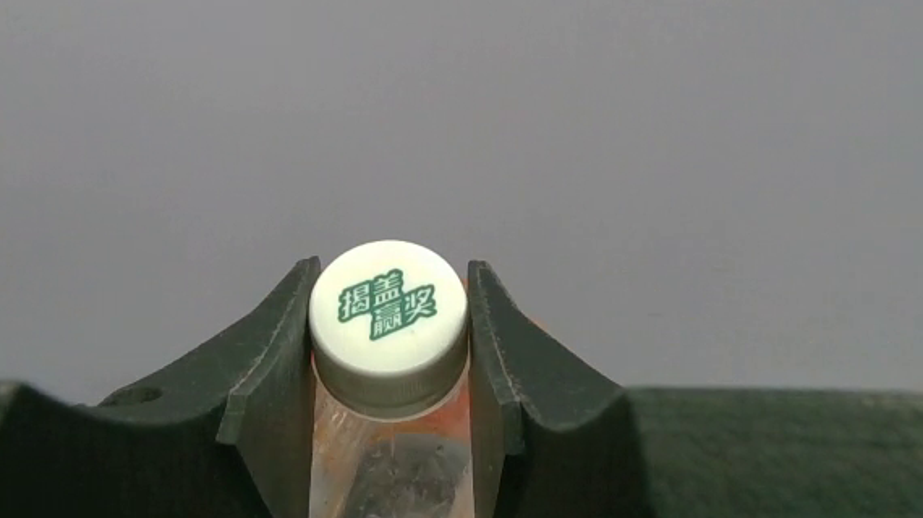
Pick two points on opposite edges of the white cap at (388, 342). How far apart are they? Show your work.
True span ≈ 3.4 cm
Endpoints: (388, 240), (388, 418)
Apparent span = 418 − 240 = 178 px
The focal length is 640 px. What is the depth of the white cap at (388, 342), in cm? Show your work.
Distance = focal length × true span / apparent span = 640 × 3.4 / 178 = 12.2 cm
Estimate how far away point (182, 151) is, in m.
0.50
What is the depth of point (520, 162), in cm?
48.7
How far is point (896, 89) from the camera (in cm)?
44.5
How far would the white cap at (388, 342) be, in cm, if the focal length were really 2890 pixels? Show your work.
Distance = focal length × true span / apparent span = 2890 × 3.4 / 178 = 55.2 cm
